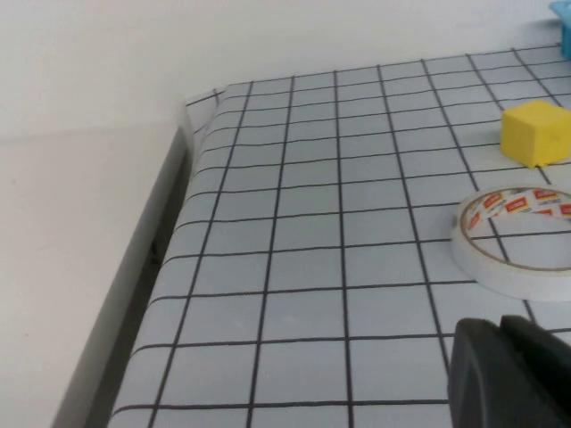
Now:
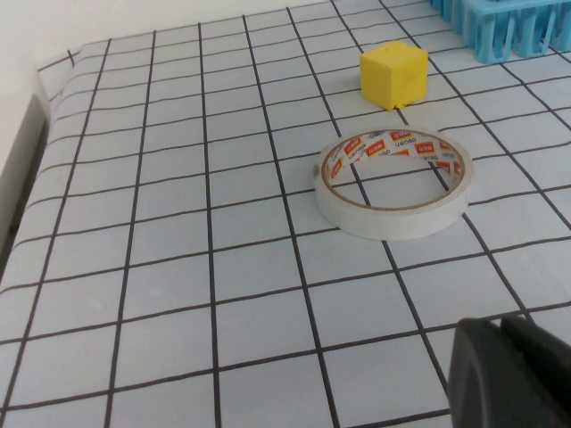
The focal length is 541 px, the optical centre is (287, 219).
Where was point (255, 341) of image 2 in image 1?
[389, 381]
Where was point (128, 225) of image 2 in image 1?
[267, 253]
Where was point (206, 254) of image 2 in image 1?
[340, 290]
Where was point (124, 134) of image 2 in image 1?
[264, 169]
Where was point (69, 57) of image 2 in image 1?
[214, 95]
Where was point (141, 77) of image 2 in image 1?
[280, 118]
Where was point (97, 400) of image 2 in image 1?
[238, 412]
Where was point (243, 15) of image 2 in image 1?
[377, 65]
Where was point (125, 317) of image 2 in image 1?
[264, 339]
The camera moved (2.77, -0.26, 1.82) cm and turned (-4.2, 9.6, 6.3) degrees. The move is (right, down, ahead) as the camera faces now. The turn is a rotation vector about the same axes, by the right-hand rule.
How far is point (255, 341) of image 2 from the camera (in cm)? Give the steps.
Same point in image 1: (389, 381)
Lens distortion: small
With the camera's turn undone = (389, 381) rotated by (4.2, -9.6, -6.3) degrees = (311, 329)
Disparity in x = 311 - 255 = 56 px
Pixels from centre = 311 - 287 = 24 px
Depth = (focal length * move right - pixels from centre * move ahead) / disparity = (541 * 2.77 - 24 * 1.82) / 56 = (1498.57 - 43.68) / 56 = 1454.89 / 56 = 26.0 cm
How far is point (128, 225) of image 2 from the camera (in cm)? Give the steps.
Same point in image 1: (267, 253)
Lens distortion: small
With the camera's turn undone = (267, 253) rotated by (4.2, -9.6, -6.3) degrees = (177, 221)
Disparity in x = 177 - 128 = 49 px
Pixels from centre = 177 - 287 = -110 px
Depth = (focal length * move right - pixels from centre * move ahead) / disparity = (541 * 2.77 - (-110) * 1.82) / 49 = (1498.57 - (-200.2)) / 49 = 1698.77 / 49 = 34.7 cm
